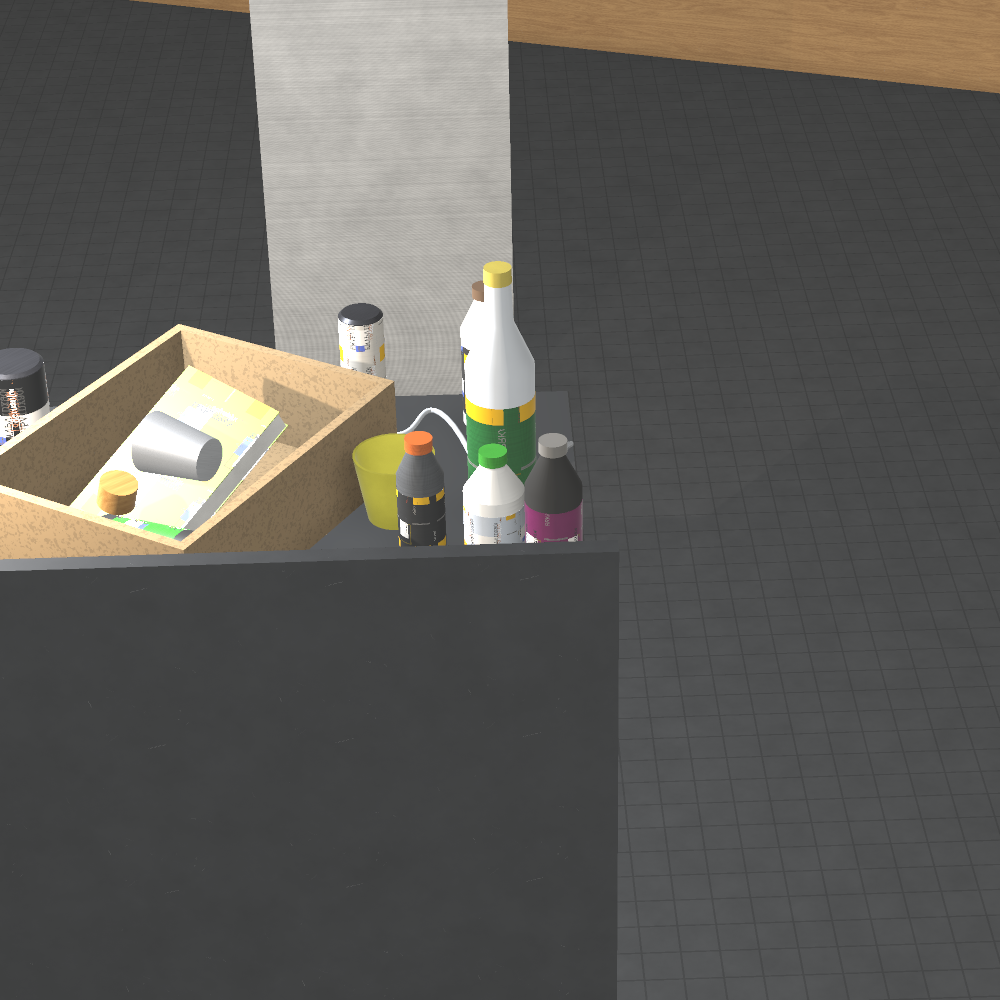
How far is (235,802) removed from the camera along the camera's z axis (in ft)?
7.832

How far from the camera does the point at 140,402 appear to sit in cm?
287.2

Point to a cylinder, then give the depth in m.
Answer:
[117,492], 2.628 m

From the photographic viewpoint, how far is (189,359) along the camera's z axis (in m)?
2.922

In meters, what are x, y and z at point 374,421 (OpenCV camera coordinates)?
(-0.140, -0.088, 2.773)

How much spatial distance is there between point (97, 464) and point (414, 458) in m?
0.420

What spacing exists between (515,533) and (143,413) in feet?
1.729

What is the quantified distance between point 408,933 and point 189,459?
56.1cm

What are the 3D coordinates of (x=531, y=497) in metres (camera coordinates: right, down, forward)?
(0.033, -0.003, 2.571)

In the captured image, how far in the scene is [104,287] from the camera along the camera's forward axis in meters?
4.875

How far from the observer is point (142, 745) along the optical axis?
92.48 inches

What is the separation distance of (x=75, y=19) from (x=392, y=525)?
3.738m

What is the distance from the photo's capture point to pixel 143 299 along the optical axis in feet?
15.836

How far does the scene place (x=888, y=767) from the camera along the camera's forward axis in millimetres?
3519

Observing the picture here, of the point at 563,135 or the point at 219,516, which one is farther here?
the point at 563,135

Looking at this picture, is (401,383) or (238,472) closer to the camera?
(238,472)

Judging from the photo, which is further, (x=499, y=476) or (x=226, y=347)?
(x=226, y=347)

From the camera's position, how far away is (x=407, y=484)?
2633mm
